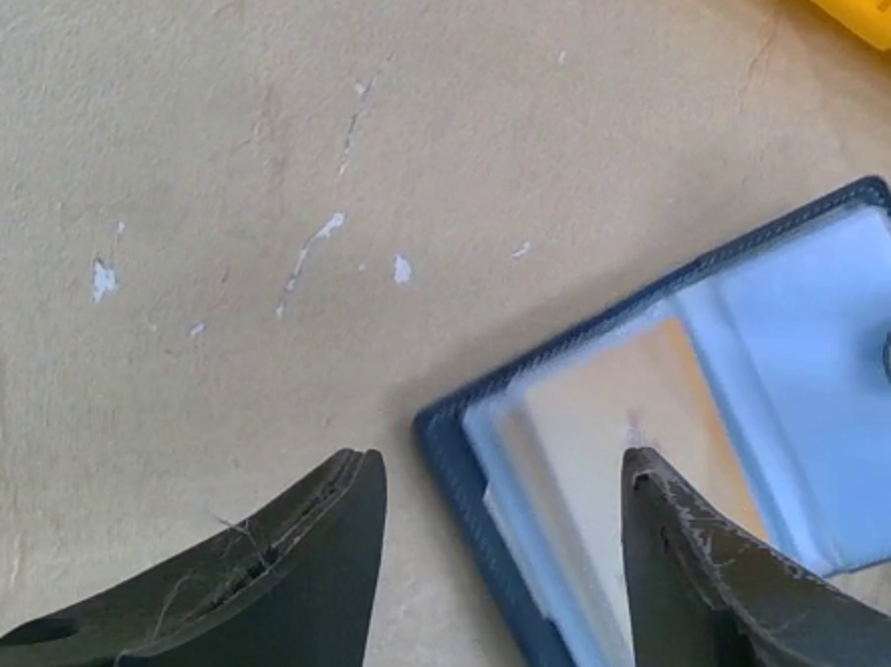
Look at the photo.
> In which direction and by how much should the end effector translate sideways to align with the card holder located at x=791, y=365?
8 cm right
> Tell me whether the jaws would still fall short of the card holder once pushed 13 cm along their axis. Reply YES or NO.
NO
